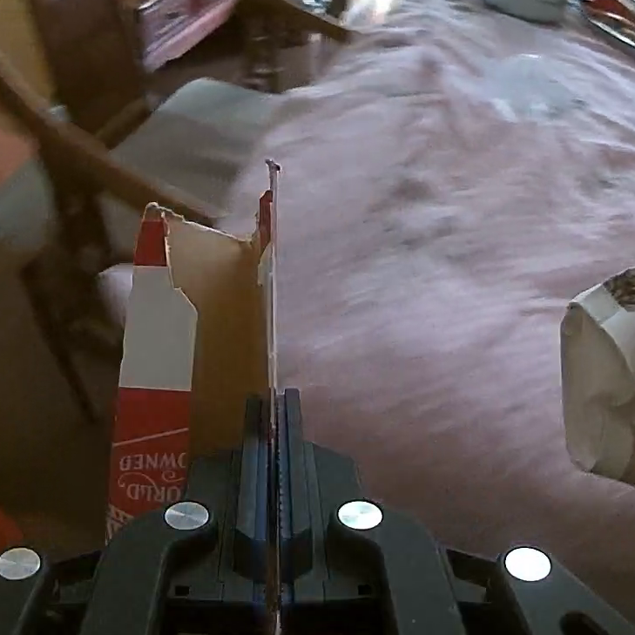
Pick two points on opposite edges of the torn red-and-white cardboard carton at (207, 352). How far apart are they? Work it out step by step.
True span ≈ 3.6 cm
Endpoints: (123, 345), (274, 359)
Span in the image = √((274 - 123)² + (359 - 345)²) = 152 px
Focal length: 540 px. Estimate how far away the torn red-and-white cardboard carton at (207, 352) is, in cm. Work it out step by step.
Distance = focal length × true span / span in the image = 540 × 3.6 / 152 = 12.8 cm
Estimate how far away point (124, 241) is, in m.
0.621
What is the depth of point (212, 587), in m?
0.068
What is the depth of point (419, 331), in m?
0.223
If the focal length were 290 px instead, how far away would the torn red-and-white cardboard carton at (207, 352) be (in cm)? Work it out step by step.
Distance = focal length × true span / span in the image = 290 × 3.6 / 152 = 6.9 cm
